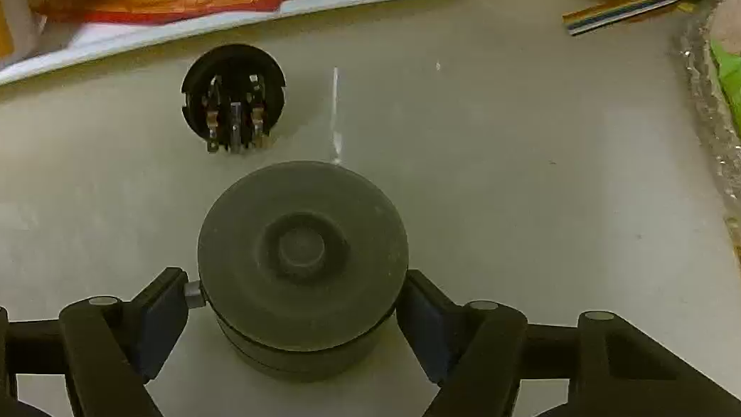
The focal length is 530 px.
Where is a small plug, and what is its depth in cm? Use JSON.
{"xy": [234, 104], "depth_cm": 20.2}
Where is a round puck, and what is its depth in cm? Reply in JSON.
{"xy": [303, 264], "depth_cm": 14.1}
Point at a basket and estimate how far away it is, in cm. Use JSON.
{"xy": [728, 100], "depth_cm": 19.9}
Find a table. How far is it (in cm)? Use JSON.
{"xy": [515, 193], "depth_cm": 19.8}
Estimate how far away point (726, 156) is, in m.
0.193
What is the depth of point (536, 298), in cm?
17.1
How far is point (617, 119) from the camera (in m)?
0.220
